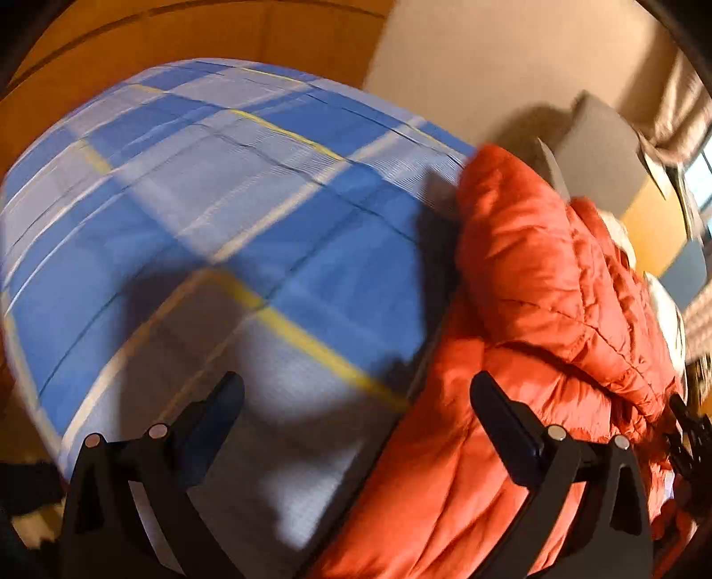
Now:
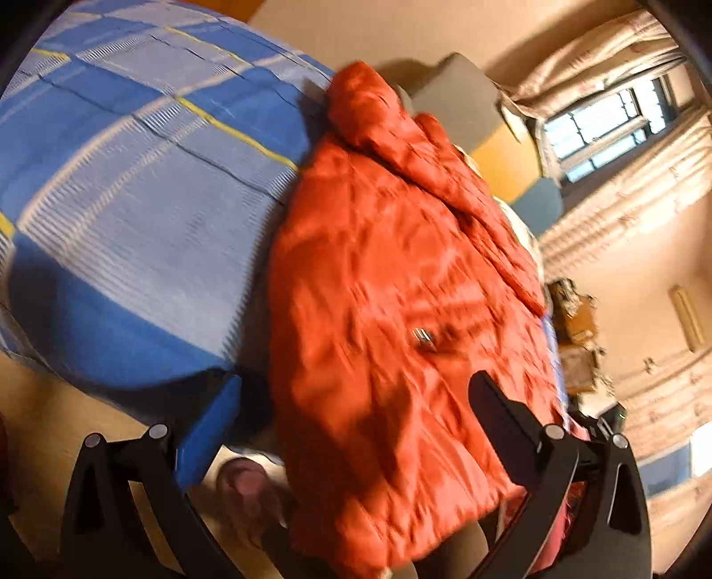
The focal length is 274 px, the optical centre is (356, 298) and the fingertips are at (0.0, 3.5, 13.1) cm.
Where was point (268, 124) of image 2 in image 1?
[362, 296]
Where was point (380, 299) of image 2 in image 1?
out of view
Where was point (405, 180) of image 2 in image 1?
[562, 374]
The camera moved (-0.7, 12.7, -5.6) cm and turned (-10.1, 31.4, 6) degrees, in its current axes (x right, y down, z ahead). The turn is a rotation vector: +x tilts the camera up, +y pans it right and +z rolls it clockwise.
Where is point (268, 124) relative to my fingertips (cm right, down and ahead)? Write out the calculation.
Same point in image 1: (362, 296)
Lens distortion: too large to triangulate
Depth ≈ 19.0 cm
Right of the camera ≈ -7.5 cm
Down from the camera ≈ -14.7 cm
From the fingertips = (right, down, depth) − fingertips = (-7.5, -14.7, 19.0) − (0.0, 3.5, 13.1) = (-7.5, -18.2, 5.9) cm
Is that point where the fingertips would close? no
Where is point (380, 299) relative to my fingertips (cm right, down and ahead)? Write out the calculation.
Same point in image 1: out of view, so can't triangulate
Depth ≈ 14.9 cm
Right of the camera = (x − centre x) × depth / focal length = (380 − 356) × 14.9 / 274 = 1.3 cm
Down from the camera = (y − centre y) × depth / focal length = (299 − 298) × 14.9 / 274 = 0.1 cm
From the fingertips = (right, down, depth) − fingertips = (1.3, 0.1, 14.9) − (0.0, 3.5, 13.1) = (1.3, -3.4, 1.8) cm
Is that point where the fingertips would close? no
